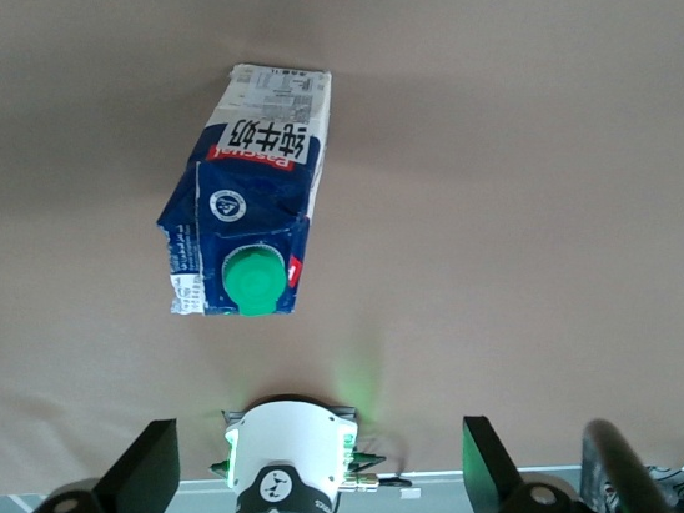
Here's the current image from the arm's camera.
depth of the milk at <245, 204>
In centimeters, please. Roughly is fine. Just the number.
24

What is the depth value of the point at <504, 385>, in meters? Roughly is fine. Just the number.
0.64

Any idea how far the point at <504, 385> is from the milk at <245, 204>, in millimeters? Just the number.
516

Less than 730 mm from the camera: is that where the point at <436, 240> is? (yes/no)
Yes

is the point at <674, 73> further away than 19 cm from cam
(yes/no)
Yes

